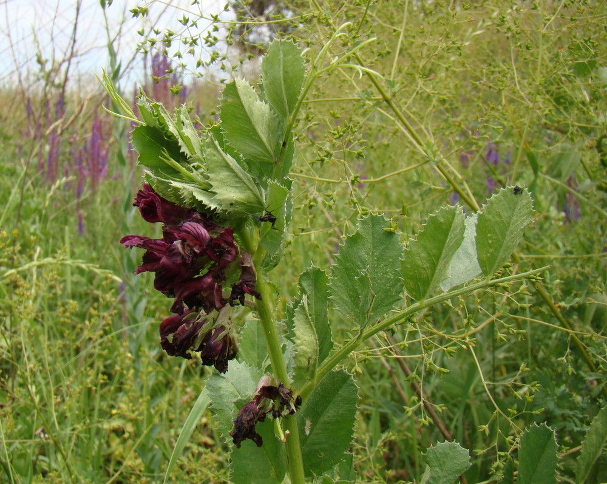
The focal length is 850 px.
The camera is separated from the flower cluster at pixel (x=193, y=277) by 25.4 cm.
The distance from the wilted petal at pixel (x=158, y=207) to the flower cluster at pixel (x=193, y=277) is 2.3 cm.
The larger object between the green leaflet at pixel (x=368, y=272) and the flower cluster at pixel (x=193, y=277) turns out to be the flower cluster.
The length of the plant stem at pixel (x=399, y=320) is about 9.1 cm.
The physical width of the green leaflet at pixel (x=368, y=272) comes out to 2.3 cm.
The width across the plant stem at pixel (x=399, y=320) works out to 0.3 cm.
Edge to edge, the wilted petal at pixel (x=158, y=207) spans 0.8 cm.
